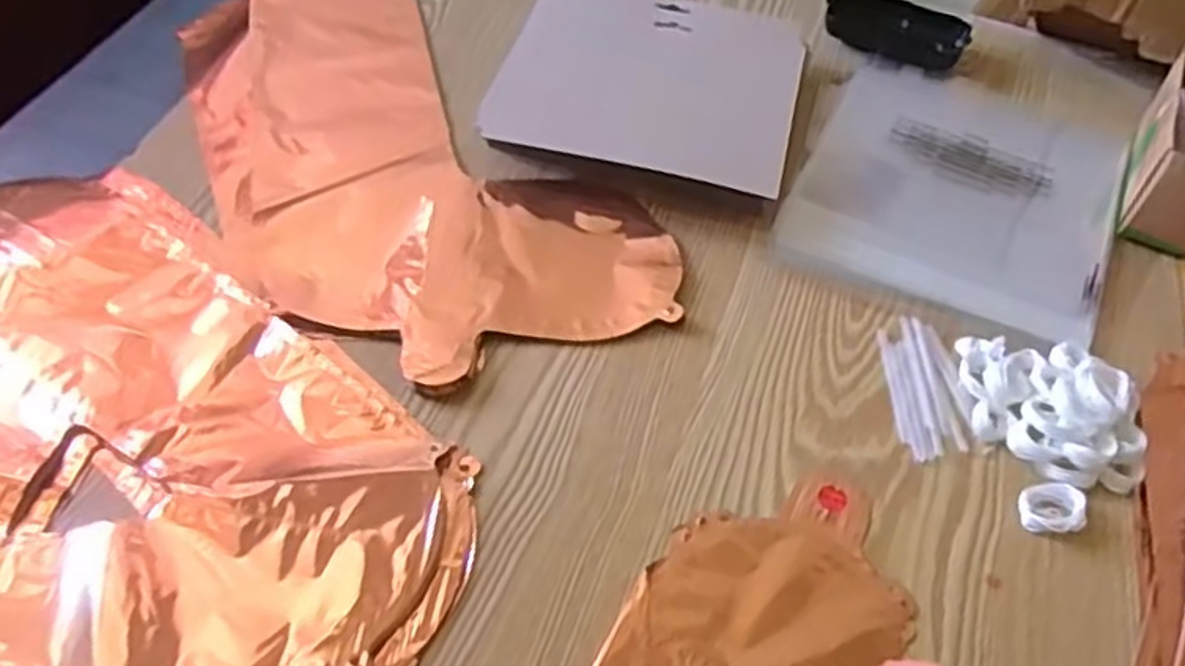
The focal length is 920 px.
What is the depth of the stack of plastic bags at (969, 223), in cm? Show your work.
Opposite edges: (806, 159), (1108, 257)
True size ≈ 22.0 cm
Apparent size = √((1108 - 806)² + (257 - 159)²) = 318 px
Distance from the camera = focal length × true size / apparent size = 920 × 22.0 / 318 = 63.6 cm
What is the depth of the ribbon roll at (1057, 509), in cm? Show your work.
Opposite edges: (1017, 507), (1089, 507)
True size ≈ 3.8 cm
Apparent size = 1089 - 1017 = 72 px
Distance from the camera = focal length × true size / apparent size = 920 × 3.8 / 72 = 48.6 cm
